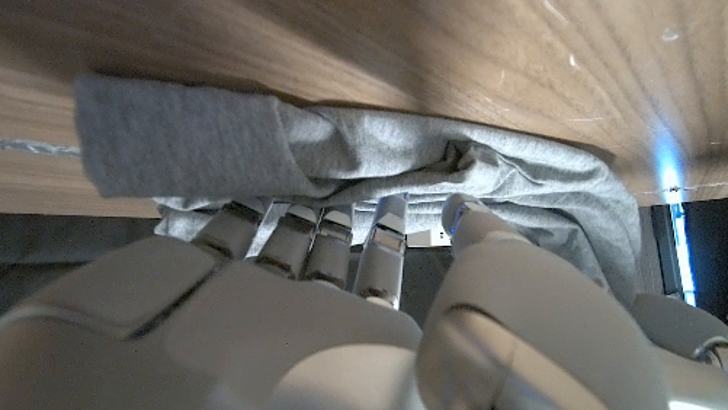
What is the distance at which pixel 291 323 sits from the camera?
0.209 feet

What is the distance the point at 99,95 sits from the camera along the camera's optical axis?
0.086 metres

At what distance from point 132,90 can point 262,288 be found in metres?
0.066

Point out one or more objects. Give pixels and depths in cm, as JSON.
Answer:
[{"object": "grey fabric", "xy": [330, 165], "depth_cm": 12.0}]

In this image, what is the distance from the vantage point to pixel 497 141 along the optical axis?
0.151 meters

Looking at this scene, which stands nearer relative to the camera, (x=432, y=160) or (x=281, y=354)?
(x=281, y=354)

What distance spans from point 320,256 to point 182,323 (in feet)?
0.186

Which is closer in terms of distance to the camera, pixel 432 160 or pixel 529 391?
pixel 529 391

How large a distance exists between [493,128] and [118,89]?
0.460 ft

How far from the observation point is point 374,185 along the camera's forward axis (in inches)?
5.27

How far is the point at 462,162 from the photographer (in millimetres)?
143

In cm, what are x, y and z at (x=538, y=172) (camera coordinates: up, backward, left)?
(1.7, -18.0, -9.5)

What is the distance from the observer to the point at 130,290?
6.0cm

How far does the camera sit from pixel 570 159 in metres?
0.180

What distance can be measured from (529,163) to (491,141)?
3.8cm

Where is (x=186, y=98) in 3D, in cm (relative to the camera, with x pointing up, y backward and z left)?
(2.9, -9.2, 5.2)

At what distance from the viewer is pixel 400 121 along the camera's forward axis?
124 mm
